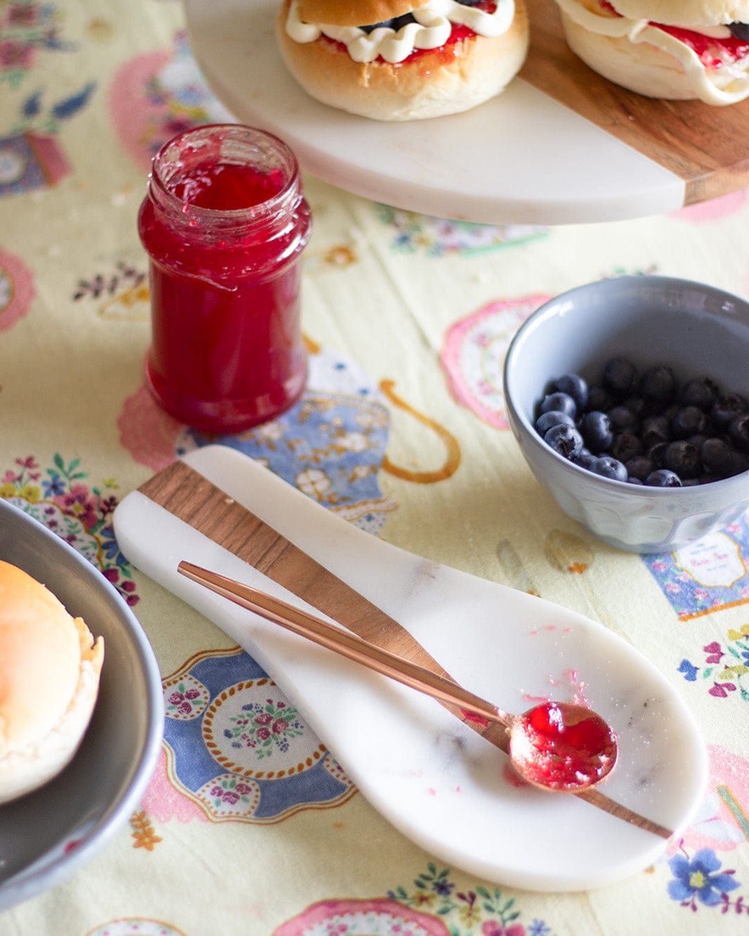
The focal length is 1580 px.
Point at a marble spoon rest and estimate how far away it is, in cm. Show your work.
Location: (451, 642)
Endpoints: (142, 488), (666, 839)
Span in the image = √((666 - 142)² + (839 - 488)²) = 631 px
Actual span ≈ 19.7 cm
Distance from the camera = focal length × actual span / span in the image = 1580 × 19.7 / 631 = 49.3 cm
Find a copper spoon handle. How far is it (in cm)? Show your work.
Location: (345, 642)
Endpoints: (177, 566), (511, 724)
Span in the image = √((511 - 177)² + (724 - 566)²) = 369 px
Actual span ≈ 11.5 cm
Distance from the camera = focal length × actual span / span in the image = 1580 × 11.5 / 369 = 49.2 cm
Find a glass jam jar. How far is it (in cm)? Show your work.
Location: (225, 276)
Endpoints: (225, 125), (227, 430)
Span in the image = √((227 - 225)² + (430 - 125)²) = 305 px
Actual span ≈ 10.7 cm
Distance from the camera = focal length × actual span / span in the image = 1580 × 10.7 / 305 = 55.4 cm
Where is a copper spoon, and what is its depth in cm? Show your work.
Location: (532, 734)
Endpoints: (181, 566), (612, 767)
Span in the image = √((612 - 181)² + (767 - 566)²) = 476 px
Actual span ≈ 14.5 cm
Distance from the camera = focal length × actual span / span in the image = 1580 × 14.5 / 476 = 48.1 cm
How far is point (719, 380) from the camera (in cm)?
55.4
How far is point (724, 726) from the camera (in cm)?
49.9
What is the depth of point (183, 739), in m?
0.495
